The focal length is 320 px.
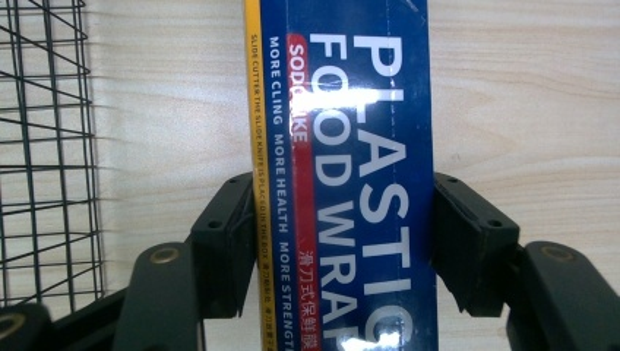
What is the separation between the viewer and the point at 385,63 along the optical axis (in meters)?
0.079

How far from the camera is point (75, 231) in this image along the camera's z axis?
132 millimetres

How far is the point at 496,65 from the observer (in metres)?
0.142

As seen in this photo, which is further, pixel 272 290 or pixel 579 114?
pixel 579 114

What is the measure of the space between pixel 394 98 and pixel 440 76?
0.075m

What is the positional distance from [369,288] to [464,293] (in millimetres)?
22

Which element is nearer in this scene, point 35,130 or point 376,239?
point 376,239

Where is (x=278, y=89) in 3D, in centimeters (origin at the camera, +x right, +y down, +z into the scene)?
(-0.8, -2.1, 7.7)

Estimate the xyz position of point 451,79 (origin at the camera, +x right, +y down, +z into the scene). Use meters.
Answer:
(0.063, -0.043, 0.141)

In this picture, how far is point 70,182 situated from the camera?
13.2 cm

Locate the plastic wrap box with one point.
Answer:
(344, 146)

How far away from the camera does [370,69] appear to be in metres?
0.079

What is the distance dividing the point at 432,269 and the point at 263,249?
1.74 inches

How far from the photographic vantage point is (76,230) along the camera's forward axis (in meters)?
0.132

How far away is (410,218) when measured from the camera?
82 millimetres

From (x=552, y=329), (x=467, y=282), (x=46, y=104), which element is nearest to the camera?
(x=552, y=329)

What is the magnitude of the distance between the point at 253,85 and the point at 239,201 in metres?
0.029

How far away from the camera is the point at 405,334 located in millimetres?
80
